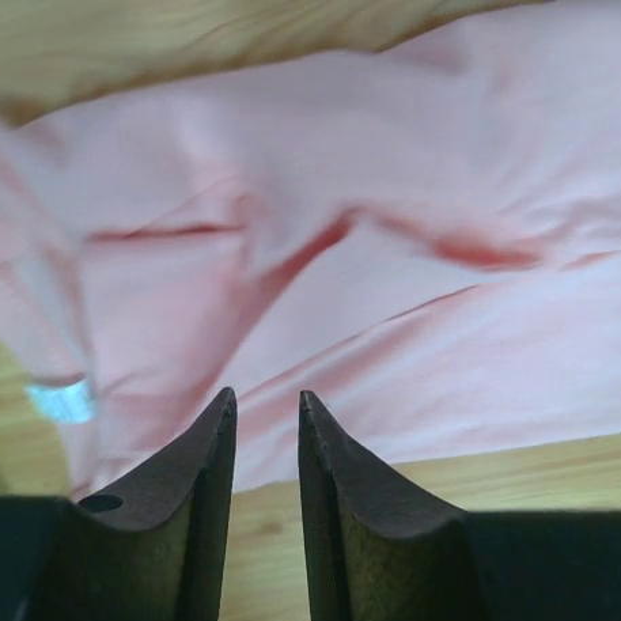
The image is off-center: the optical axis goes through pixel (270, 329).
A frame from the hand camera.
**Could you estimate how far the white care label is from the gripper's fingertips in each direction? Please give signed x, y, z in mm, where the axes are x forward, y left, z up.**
[123, 103, -18]

